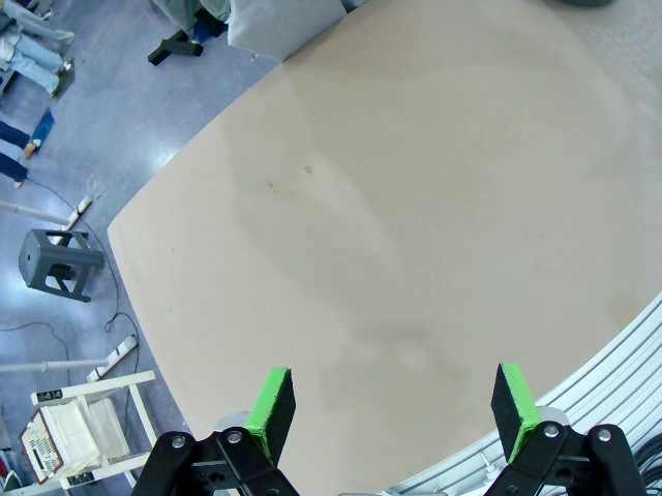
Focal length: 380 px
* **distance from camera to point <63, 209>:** 202cm
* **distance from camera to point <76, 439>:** 112cm
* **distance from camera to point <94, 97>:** 206cm
